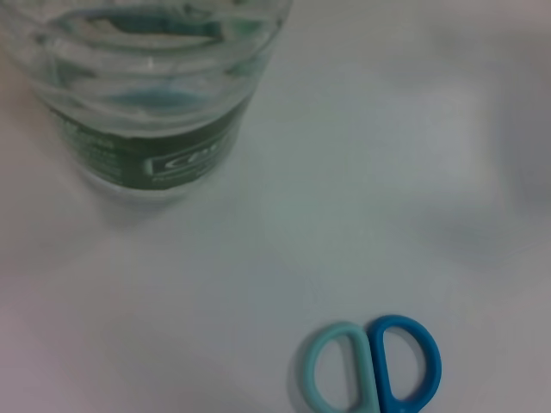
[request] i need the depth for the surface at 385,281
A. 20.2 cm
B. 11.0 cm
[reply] A. 20.2 cm
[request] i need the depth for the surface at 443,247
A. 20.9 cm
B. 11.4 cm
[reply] A. 20.9 cm
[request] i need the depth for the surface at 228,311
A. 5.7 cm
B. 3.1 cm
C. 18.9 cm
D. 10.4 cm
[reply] C. 18.9 cm
